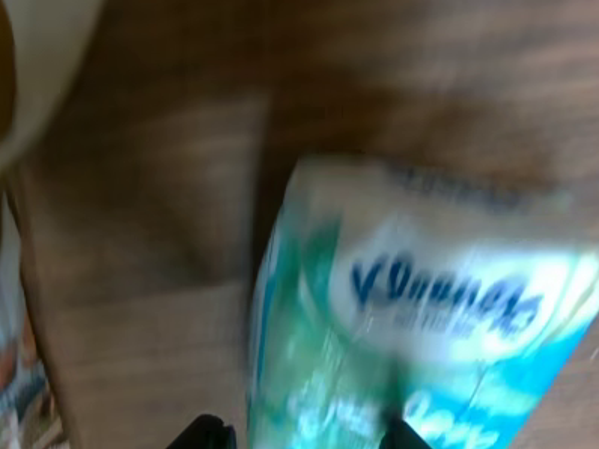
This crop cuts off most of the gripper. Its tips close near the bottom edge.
Lateral offset direction of the teal-wrapped snack bag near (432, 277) relative to the TCP: left or right?
right
Where along the depth axis is the teal-wrapped snack bag, counting from the camera? In cm, please.
approx. 7.5 centimeters
